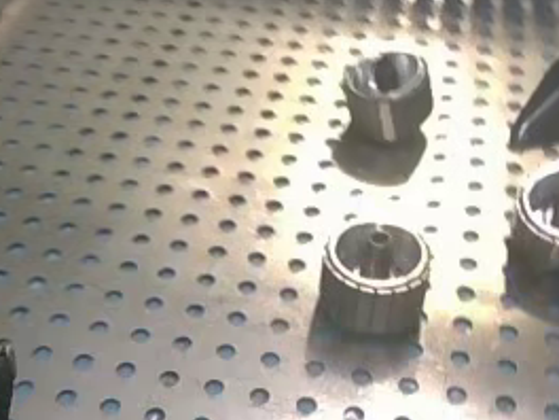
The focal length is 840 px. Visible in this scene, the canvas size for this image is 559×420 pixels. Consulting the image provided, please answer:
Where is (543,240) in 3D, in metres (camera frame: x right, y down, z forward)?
(0.093, 0.011, 0.306)

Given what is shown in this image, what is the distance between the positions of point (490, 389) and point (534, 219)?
0.07 metres

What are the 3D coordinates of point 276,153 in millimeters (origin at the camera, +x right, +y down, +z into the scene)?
(-3, -23, 361)

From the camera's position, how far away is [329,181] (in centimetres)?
34.7

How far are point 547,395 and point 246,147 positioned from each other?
0.16 m

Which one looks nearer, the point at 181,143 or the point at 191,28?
the point at 181,143

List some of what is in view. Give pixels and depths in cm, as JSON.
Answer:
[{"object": "metal rollers", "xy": [371, 274], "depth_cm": 29.1}]

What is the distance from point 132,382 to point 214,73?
0.19 m

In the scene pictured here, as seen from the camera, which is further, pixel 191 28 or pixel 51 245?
pixel 191 28

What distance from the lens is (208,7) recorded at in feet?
1.50

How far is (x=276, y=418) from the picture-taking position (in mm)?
260

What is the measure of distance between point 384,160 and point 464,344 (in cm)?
10.0

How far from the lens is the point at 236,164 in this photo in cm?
35.5

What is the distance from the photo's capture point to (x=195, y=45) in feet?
1.40

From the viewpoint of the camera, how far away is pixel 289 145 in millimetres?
365

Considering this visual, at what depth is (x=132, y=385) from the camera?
269 millimetres

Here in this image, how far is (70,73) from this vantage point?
1.340 feet

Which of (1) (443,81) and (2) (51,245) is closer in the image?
(2) (51,245)
